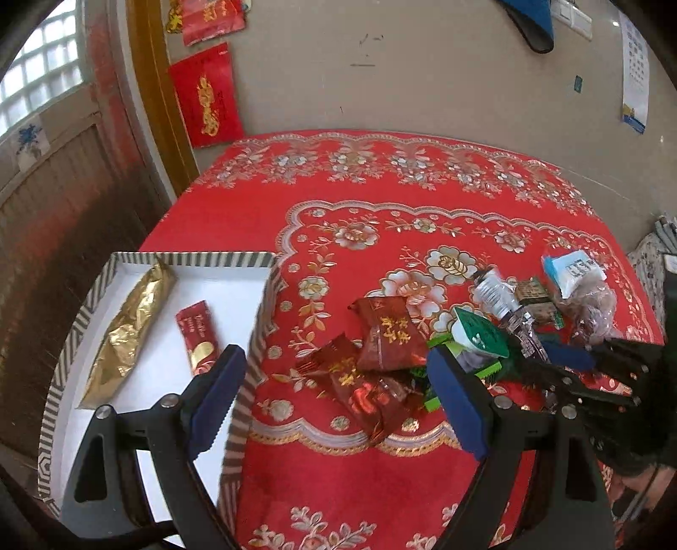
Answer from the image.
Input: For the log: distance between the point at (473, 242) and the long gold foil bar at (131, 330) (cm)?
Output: 37.2
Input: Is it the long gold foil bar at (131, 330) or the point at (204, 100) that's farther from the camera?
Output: point at (204, 100)
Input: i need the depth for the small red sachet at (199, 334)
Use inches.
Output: 7.6
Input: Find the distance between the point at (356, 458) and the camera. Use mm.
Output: 145
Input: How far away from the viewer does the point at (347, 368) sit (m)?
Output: 0.161
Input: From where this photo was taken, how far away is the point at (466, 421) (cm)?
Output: 6.8
